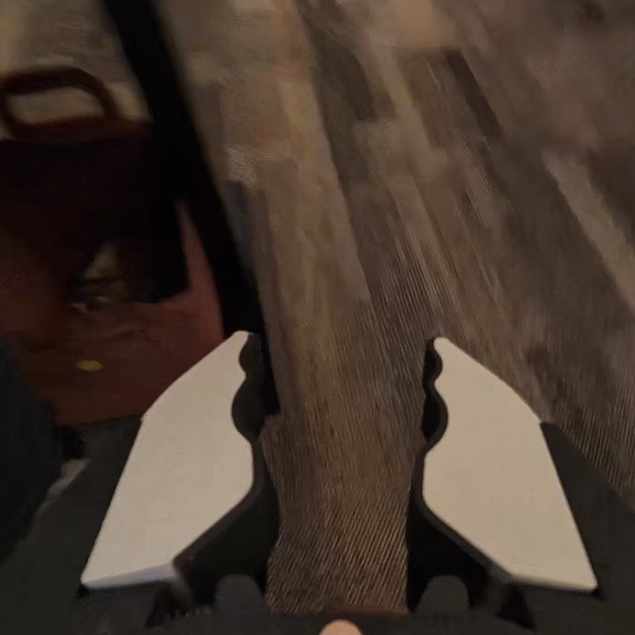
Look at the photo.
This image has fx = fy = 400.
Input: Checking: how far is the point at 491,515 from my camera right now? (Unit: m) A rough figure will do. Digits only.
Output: 0.06
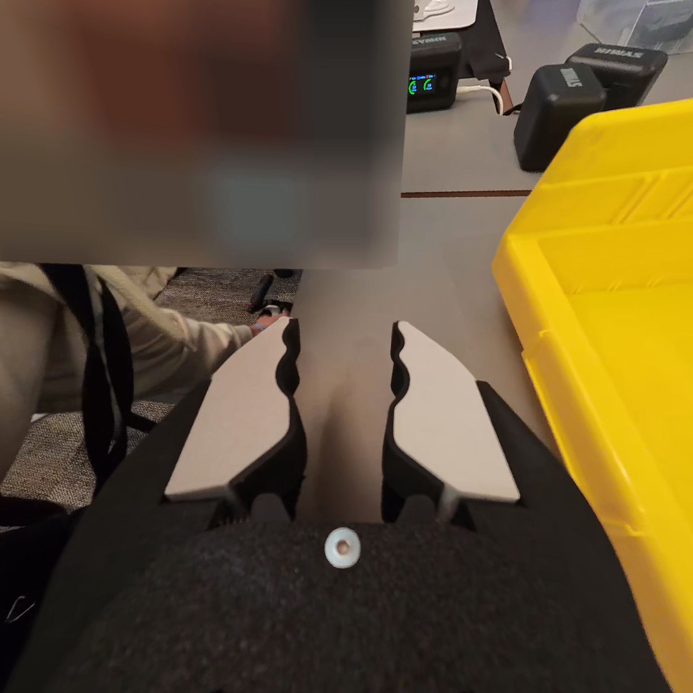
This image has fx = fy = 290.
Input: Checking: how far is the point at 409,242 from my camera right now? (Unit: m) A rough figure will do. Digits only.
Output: 0.24
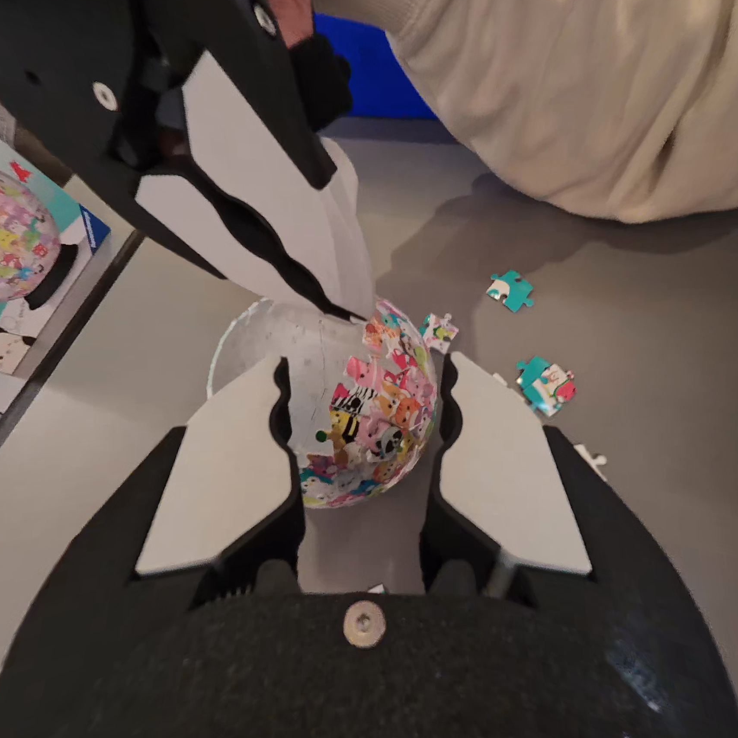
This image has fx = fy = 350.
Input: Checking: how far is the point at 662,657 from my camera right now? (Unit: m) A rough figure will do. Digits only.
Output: 0.05
